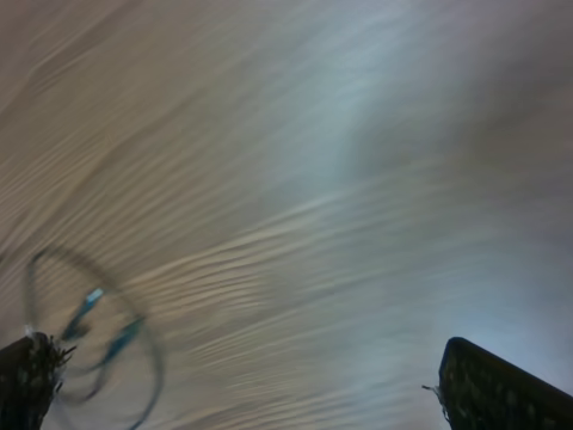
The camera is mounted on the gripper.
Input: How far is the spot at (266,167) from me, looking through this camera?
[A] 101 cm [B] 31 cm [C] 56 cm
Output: B
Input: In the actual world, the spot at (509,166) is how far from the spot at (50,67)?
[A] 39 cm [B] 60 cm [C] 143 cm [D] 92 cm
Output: A
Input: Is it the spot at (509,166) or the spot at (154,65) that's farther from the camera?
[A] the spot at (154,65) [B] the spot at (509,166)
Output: A
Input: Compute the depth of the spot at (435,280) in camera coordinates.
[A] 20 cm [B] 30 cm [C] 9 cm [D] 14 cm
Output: B
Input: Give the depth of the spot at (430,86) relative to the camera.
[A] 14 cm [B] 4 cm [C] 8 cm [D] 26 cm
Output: D
